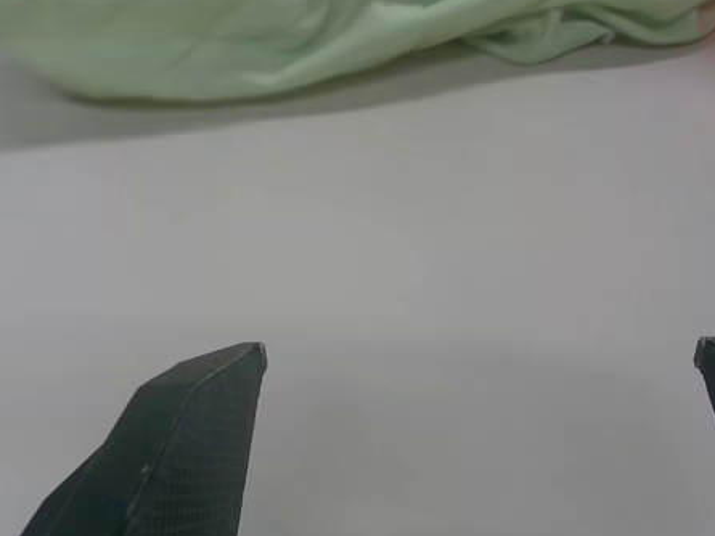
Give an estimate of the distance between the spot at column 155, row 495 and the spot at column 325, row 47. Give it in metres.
Around 0.217 m.
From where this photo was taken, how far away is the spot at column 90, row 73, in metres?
Around 0.260 m.
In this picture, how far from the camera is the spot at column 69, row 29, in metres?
Around 0.248 m.
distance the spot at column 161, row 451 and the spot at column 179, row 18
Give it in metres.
Around 0.215 m.
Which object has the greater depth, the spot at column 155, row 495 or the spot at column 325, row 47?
The spot at column 325, row 47.
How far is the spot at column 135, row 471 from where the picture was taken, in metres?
Around 0.063 m.
